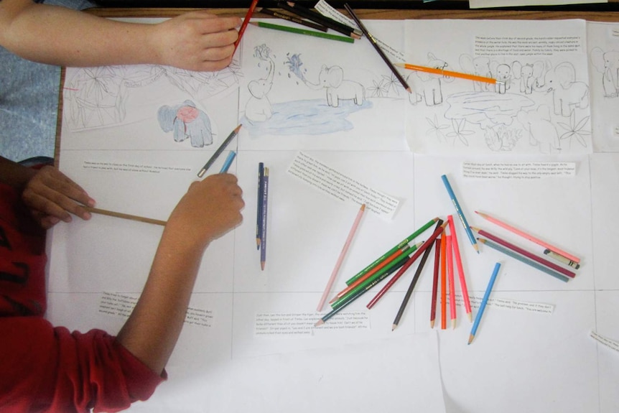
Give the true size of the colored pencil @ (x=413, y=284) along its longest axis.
0.177 meters
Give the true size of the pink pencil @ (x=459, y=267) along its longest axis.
0.160 meters
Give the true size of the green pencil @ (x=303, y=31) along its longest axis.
0.160 meters
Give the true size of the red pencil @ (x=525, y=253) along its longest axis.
0.171 meters
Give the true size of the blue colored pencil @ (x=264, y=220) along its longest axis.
0.150 meters
